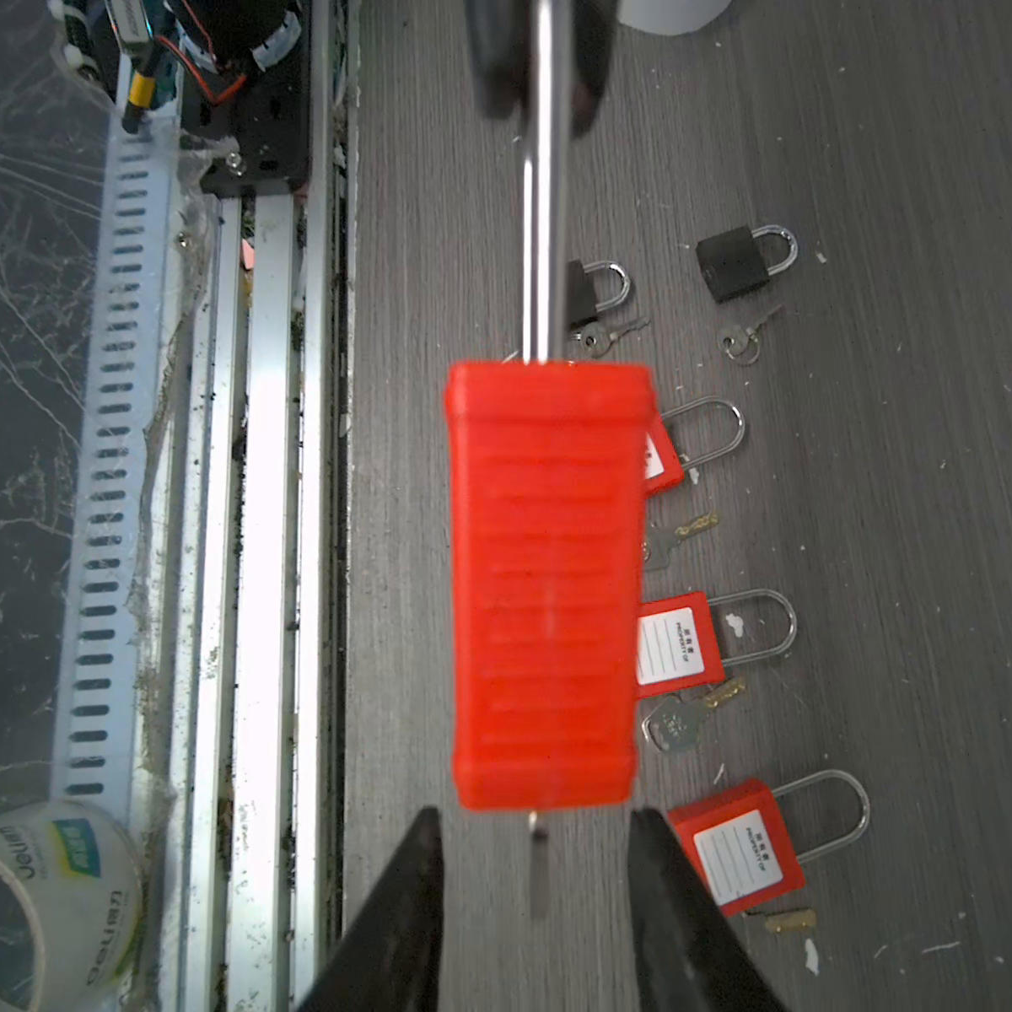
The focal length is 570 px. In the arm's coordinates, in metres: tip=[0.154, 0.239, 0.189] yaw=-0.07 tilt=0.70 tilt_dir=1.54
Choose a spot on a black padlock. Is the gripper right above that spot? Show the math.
Black padlock: at (738, 271)
Going straight down, the gripper lands at: (548, 715)
Offset right in the image ≈ 0.102 m
Offset up in the image ≈ 0.209 m
Image right, in the arm's axes = (cos(yaw), sin(yaw)) = (cos(-0.07), sin(-0.07)) = (0.998, -0.070)
Image up, in the arm's axes = (-sin(yaw), cos(yaw)) = (0.070, 0.998)
Move = offset right * image right + offset up * image up = 0.102 * (0.998, -0.070) + 0.209 * (0.070, 0.998) = (0.116, 0.201) m
Target = tip + move = (0.154, 0.239) + (0.116, 0.201) = (0.270, 0.440) m
Length of the move = sqrt(0.116^2 + 0.201^2) = 0.232 m
Lined up (within 0.02 m)? 0.232 >= 0.02, so no
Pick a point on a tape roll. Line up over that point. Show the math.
Tape roll: at (57, 852)
Going straight down, the gripper lands at: (548, 715)
Offset right in the image ≈ -0.200 m
Offset up in the image ≈ -0.046 m
Image right, in the arm's axes = (cos(yaw), sin(yaw)) = (cos(-0.07), sin(-0.07)) = (0.998, -0.070)
Image up, in the arm's axes = (-sin(yaw), cos(yaw)) = (0.070, 0.998)
Move = offset right * image right + offset up * image up = -0.200 * (0.998, -0.070) + (-0.046) * (0.070, 0.998) = (-0.203, -0.032) m
Target = tip + move = (0.154, 0.239) + (-0.203, -0.032) = (-0.049, 0.207) m
Length of the move = sqrt((-0.203)^2 + (-0.032)^2) = 0.206 m
Lined up before the move (within 0.02 m)? 0.206 >= 0.02, so no
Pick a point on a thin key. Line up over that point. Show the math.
Thin key: at (675, 722)
Going straight down, the gripper lands at: (548, 715)
Offset right in the image ≈ 0.060 m
Offset up in the image ≈ -0.004 m
Image right, in the arm's axes = (cos(yaw), sin(yaw)) = (cos(-0.07), sin(-0.07)) = (0.998, -0.070)
Image up, in the arm's axes = (-sin(yaw), cos(yaw)) = (0.070, 0.998)
Move = offset right * image right + offset up * image up = 0.060 * (0.998, -0.070) + (-0.004) * (0.070, 0.998) = (0.060, -0.008) m
Target = tip + move = (0.154, 0.239) + (0.060, -0.008) = (0.214, 0.231) m
Length of the move = sqrt(0.060^2 + (-0.008)^2) = 0.061 m
Lined up before the move (within 0.02 m)? 0.061 >= 0.02, so no
